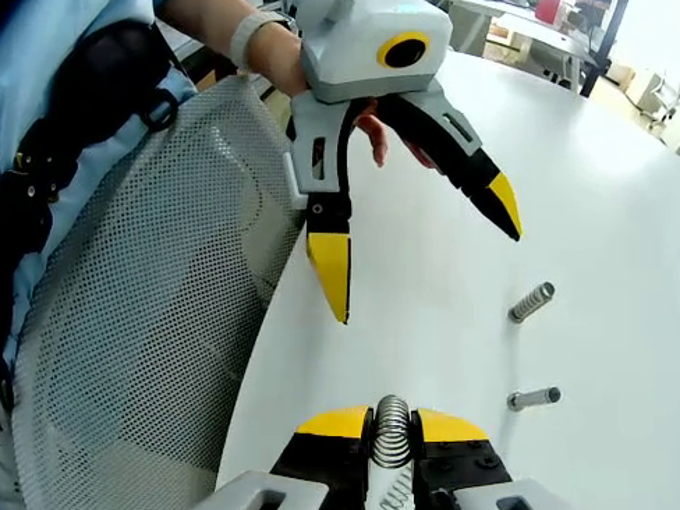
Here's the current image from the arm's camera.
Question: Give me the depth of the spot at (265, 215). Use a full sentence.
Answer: The camera sees the spot at (265, 215) at a depth of 29.2 cm.

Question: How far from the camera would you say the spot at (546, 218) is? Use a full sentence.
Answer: Relative to the camera, the spot at (546, 218) sits at a depth of 28.3 cm.

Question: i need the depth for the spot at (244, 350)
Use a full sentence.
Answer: Measured from the camera, the spot at (244, 350) is 27.5 cm away.

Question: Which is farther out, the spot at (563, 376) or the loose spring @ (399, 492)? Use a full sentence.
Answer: Seen from the camera, of the spot at (563, 376) and the loose spring @ (399, 492) the further one is the spot at (563, 376).

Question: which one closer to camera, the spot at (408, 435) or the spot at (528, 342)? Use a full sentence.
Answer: Of the spot at (528, 342) and the spot at (408, 435), the one nearer the lens is the spot at (408, 435).

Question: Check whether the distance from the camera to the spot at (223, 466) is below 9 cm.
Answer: no

